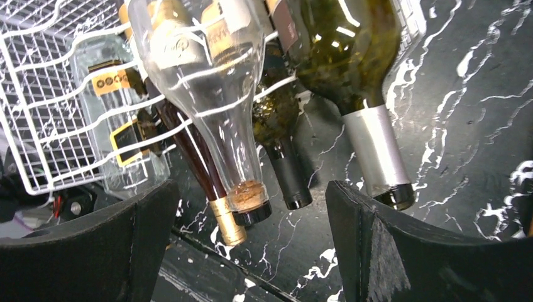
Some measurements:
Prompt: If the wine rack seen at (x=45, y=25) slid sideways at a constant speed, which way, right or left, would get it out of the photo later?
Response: right

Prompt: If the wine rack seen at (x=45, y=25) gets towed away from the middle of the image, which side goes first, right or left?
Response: left

